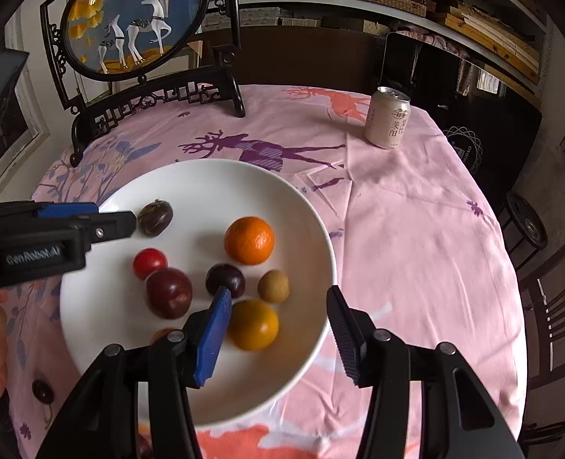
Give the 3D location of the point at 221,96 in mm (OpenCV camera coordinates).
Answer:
(-125, -278, 412)

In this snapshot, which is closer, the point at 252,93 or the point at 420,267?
the point at 420,267

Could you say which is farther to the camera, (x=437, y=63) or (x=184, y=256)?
(x=437, y=63)

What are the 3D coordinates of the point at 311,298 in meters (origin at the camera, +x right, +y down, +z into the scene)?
(0.021, 0.050, 0.162)

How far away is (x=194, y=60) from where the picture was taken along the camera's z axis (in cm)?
85.7

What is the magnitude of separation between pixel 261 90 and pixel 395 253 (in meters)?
0.47

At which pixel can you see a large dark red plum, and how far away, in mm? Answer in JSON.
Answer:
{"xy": [169, 293], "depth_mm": 144}

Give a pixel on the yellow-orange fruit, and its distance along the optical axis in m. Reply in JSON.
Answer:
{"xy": [253, 325], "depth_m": 0.136}

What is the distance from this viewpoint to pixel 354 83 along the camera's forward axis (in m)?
0.85

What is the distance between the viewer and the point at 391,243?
0.704 ft

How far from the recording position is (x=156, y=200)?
213 mm

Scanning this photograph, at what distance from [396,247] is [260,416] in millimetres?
194

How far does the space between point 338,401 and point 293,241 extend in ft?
0.45

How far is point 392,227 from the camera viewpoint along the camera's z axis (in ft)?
0.74

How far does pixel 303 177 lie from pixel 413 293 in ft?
0.57

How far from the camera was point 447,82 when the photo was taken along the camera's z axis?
59.52 inches

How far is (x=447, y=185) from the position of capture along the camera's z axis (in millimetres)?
266

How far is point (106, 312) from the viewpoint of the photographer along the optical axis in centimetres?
15.8

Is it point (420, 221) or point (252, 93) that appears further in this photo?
point (252, 93)

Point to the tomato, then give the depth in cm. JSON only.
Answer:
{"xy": [149, 263], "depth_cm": 16.8}
